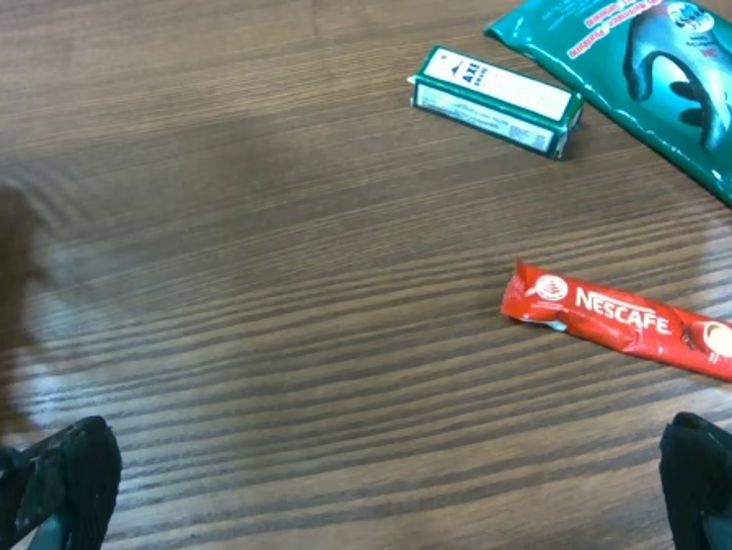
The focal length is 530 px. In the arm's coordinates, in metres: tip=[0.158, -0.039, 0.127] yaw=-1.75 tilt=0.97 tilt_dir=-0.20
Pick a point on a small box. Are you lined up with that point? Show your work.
Small box: pixel (473, 92)
Where the gripper would land, going straight down: (383, 506)
Error right in the image ≈ 0.048 m
Error up in the image ≈ 0.212 m
Image right, in the arm's axes = (cos(yaw), sin(yaw)) = (cos(-1.75), sin(-1.75)) = (-0.178, -0.984)
Image up, in the arm's axes = (-sin(yaw), cos(yaw)) = (0.984, -0.178)
Move = error right * image right + error up * image up = 0.048 * (-0.178, -0.984) + 0.212 * (0.984, -0.178) = (0.200, -0.085) m
New position = tip + move = (0.158, -0.039) + (0.200, -0.085) = (0.358, -0.124) m
Length of the move = sqrt(0.200^2 + (-0.085)^2) = 0.217 m
Lined up (within 0.02 m)? 0.217 >= 0.02, so no
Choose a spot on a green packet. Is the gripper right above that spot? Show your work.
Green packet: pixel (701, 90)
Where the gripper would land, going straight down: (383, 506)
Error right in the image ≈ 0.191 m
Error up in the image ≈ 0.231 m
Image right, in the arm's axes = (cos(yaw), sin(yaw)) = (cos(-1.75), sin(-1.75)) = (-0.178, -0.984)
Image up, in the arm's axes = (-sin(yaw), cos(yaw)) = (0.984, -0.178)
Move = error right * image right + error up * image up = 0.191 * (-0.178, -0.984) + 0.231 * (0.984, -0.178) = (0.193, -0.229) m
New position = tip + move = (0.158, -0.039) + (0.193, -0.229) = (0.351, -0.268) m
Length of the move = sqrt(0.193^2 + (-0.229)^2) = 0.299 m
Lined up (within 0.02 m)? 0.299 >= 0.02, so no
